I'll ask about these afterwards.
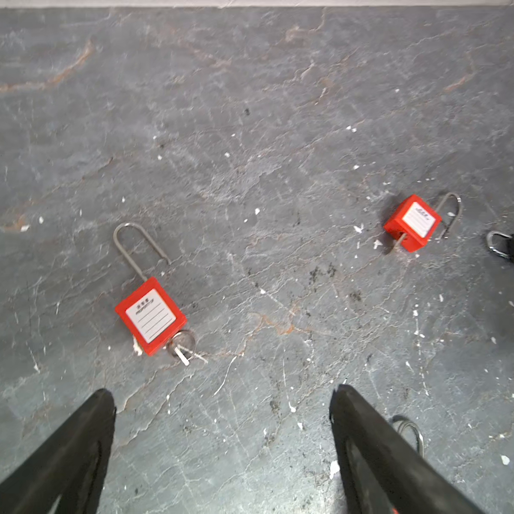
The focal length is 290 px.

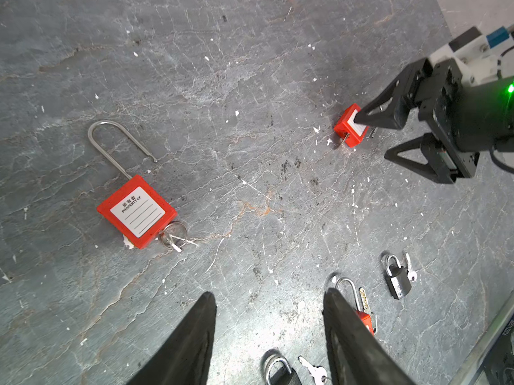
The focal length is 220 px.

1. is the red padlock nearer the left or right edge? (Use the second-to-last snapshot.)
right
